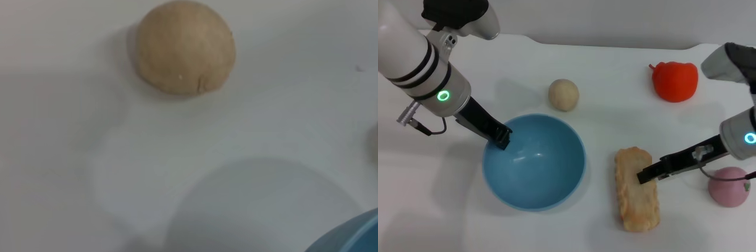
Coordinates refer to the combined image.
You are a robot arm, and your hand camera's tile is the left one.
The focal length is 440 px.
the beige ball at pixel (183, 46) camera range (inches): 10.2
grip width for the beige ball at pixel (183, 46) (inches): 2.4
